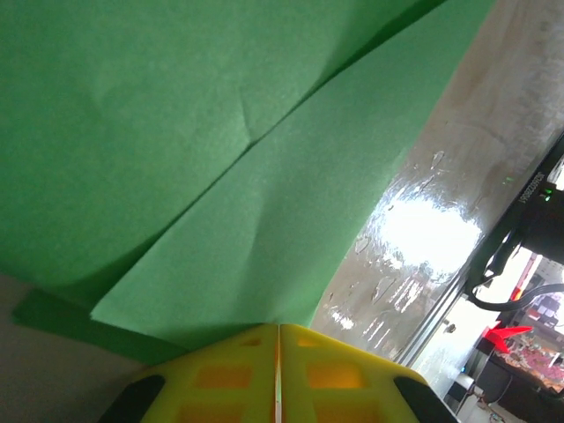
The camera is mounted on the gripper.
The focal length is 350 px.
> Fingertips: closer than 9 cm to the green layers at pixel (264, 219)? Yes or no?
Yes.
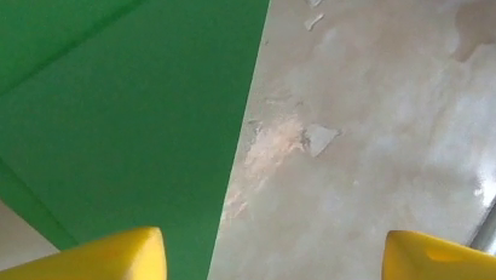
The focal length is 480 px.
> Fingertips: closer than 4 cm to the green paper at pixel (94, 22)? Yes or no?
No.
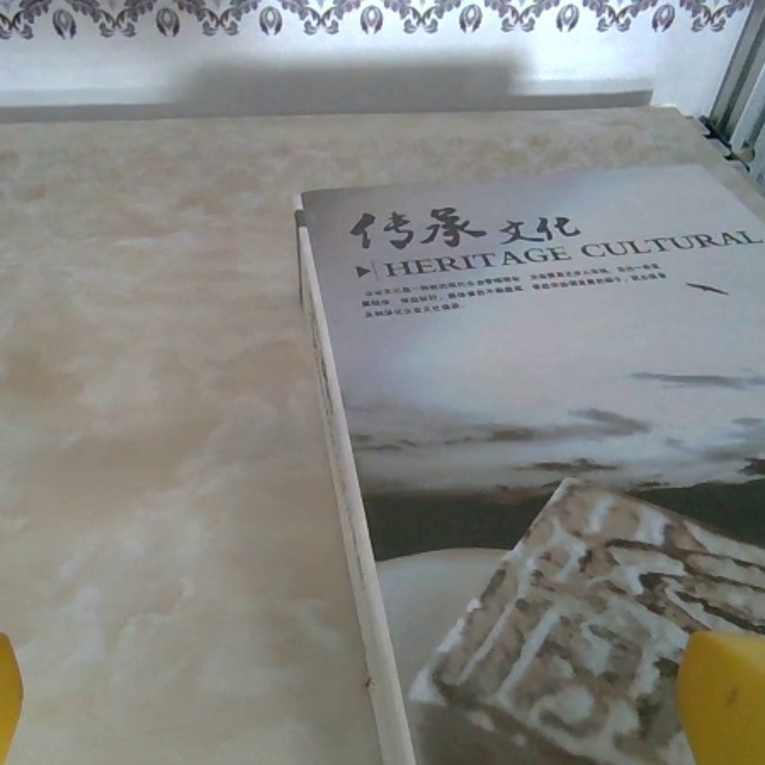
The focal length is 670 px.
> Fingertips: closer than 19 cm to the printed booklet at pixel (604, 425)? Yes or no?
Yes.
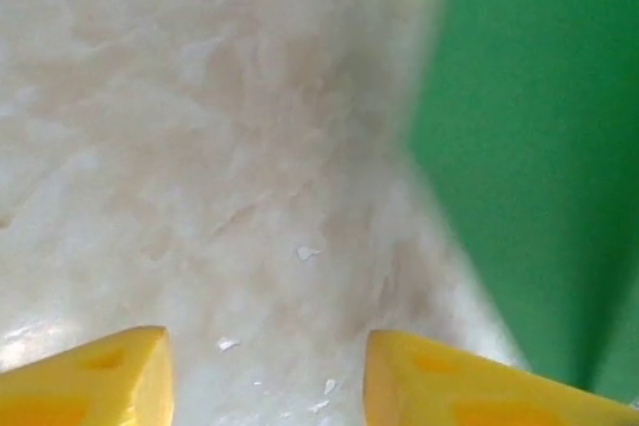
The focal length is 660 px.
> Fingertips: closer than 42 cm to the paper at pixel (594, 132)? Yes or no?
Yes.
